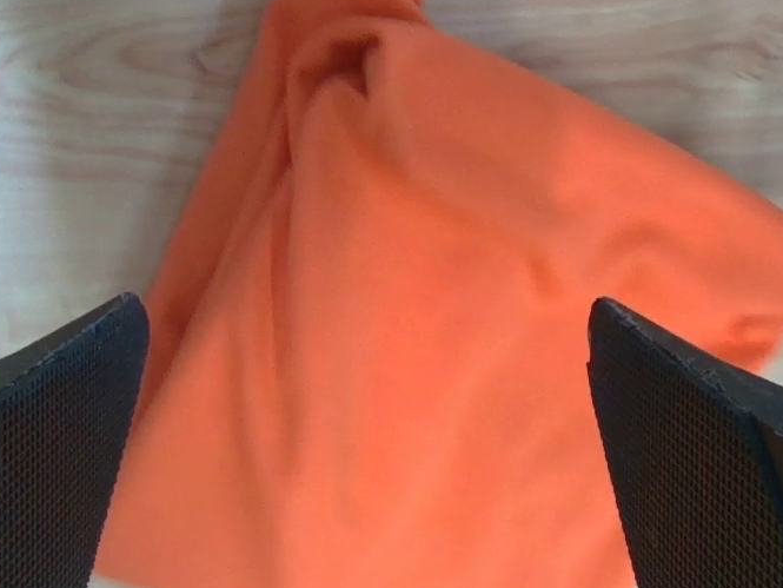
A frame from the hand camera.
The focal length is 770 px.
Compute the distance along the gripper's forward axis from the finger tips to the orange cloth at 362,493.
0.7 centimeters forward.
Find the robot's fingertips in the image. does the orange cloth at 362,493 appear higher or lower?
Lower.
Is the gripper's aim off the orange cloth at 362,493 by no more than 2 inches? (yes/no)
no
